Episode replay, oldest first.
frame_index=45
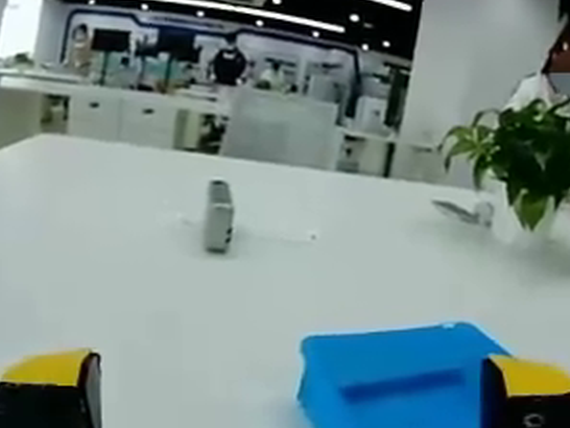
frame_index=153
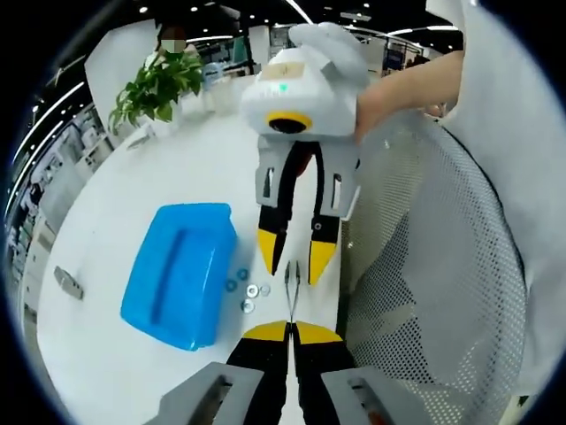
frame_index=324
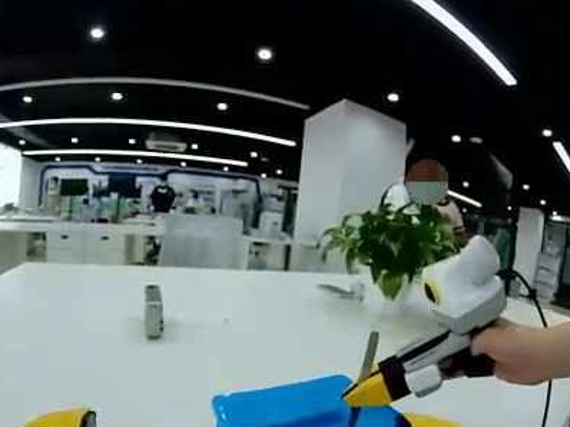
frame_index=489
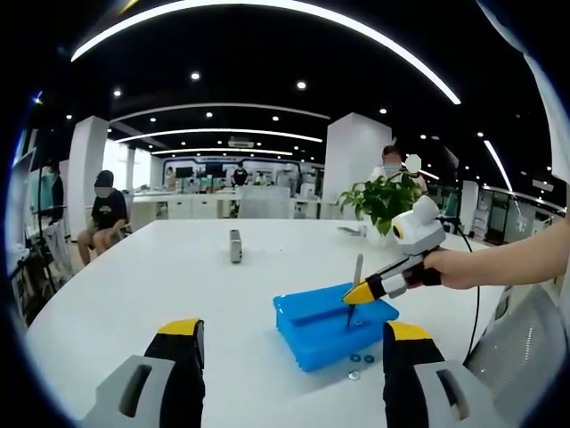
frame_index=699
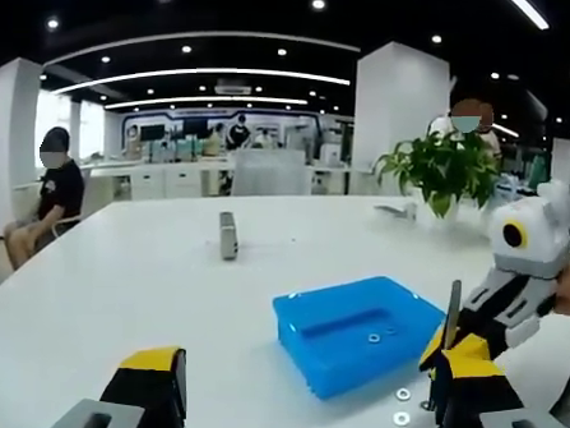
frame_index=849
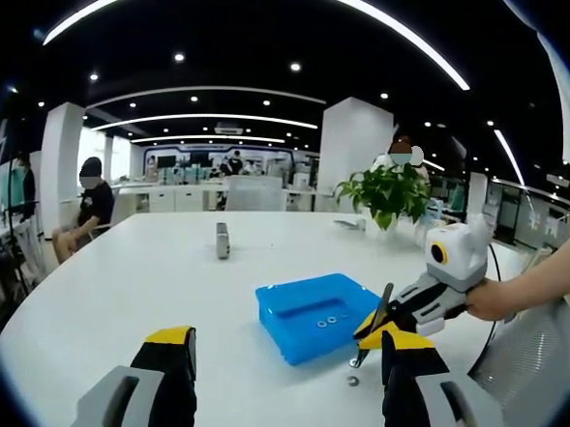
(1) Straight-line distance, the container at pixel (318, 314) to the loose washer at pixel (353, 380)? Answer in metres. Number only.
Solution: 0.138
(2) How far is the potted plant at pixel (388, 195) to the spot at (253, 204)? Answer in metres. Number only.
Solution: 1.247
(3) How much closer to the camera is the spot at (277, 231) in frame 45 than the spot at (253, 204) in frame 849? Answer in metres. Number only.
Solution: 1.076
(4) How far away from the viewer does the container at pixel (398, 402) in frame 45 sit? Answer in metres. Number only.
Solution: 0.299
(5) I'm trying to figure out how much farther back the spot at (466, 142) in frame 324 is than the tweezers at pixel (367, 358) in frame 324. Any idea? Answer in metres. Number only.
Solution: 3.588
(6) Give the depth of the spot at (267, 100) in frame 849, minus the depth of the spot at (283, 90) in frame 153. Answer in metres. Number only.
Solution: 3.852
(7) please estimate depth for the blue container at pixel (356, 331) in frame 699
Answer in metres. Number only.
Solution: 0.306
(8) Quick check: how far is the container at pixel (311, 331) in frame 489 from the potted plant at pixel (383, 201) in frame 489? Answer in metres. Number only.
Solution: 0.577
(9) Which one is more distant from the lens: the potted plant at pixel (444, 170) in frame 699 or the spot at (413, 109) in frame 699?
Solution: spot at (413, 109) in frame 699
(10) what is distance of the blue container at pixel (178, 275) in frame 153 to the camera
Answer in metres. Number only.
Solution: 0.214
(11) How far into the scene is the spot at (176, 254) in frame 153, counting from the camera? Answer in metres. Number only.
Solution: 0.233
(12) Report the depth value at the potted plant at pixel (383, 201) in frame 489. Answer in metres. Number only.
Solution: 0.667
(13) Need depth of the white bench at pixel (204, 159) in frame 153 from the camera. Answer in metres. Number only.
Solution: 0.370
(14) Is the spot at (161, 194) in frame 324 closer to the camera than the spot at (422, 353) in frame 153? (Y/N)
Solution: N.
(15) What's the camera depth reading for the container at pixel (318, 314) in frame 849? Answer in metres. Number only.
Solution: 0.304
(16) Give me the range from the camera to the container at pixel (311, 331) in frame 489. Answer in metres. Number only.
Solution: 0.269
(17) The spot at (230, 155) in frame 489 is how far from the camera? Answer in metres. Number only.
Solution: 4.783
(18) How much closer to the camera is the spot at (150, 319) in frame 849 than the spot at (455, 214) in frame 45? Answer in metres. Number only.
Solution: 0.688
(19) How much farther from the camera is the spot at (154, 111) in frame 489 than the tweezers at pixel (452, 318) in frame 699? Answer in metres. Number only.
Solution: 2.342
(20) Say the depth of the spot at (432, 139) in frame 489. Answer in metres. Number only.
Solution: 3.044
